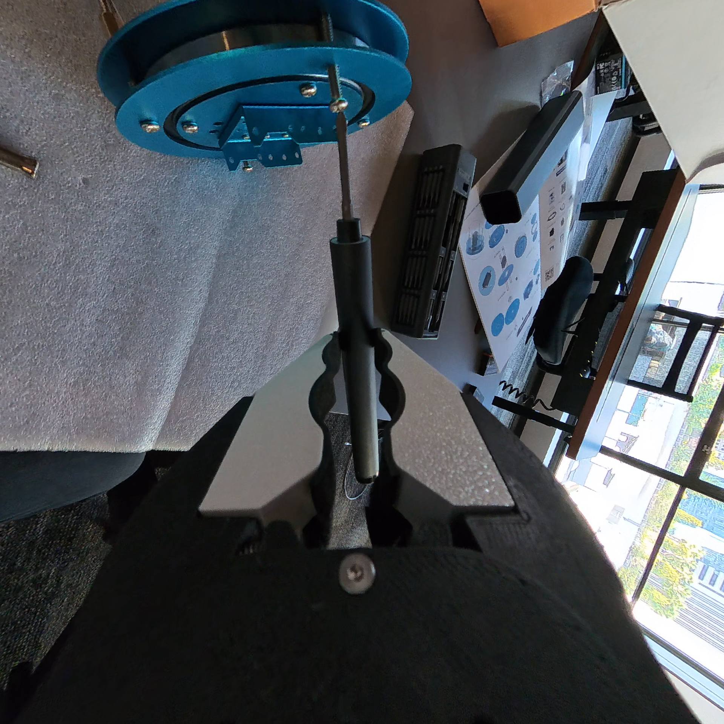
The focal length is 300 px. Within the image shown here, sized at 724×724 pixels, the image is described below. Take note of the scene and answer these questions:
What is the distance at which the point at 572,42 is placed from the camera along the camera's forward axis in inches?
16.15

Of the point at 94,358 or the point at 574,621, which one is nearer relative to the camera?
the point at 574,621

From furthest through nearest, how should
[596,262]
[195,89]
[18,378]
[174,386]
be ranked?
[596,262]
[174,386]
[18,378]
[195,89]

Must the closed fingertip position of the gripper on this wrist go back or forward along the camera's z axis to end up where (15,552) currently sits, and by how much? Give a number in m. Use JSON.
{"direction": "forward", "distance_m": 0.569}

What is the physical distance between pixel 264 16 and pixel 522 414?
5.288ft

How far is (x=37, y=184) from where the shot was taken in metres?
0.133

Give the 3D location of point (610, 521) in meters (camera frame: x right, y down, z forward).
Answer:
(2.141, 1.372, 2.615)

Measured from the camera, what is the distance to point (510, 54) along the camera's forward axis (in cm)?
33.0

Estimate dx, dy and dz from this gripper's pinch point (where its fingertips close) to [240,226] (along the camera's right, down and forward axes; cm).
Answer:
(-7.5, -7.3, 4.0)

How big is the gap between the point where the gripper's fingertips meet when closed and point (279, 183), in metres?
0.127

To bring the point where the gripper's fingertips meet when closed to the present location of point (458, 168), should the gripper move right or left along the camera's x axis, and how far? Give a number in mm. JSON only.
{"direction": "right", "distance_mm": 85}

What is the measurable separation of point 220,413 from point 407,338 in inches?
8.30

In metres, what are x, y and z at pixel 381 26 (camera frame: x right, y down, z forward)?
(0.006, -0.107, 0.097)

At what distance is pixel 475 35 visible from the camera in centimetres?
28.7

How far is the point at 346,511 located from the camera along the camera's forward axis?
5.004 feet

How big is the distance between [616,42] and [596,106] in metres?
0.078

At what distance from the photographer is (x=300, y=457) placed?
0.075 metres

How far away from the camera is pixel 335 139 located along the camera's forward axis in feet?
0.455

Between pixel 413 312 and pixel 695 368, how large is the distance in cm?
197.6

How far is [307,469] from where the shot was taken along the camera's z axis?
0.072 metres

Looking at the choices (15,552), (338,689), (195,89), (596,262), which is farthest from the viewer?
(596,262)

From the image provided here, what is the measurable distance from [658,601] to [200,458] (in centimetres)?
369.7

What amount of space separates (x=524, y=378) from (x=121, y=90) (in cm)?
308.5

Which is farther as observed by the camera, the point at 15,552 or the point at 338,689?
the point at 15,552

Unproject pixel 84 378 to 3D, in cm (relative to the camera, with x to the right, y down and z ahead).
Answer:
(-14.7, 0.9, 16.1)

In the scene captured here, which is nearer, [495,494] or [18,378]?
[495,494]

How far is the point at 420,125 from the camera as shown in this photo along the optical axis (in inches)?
10.76
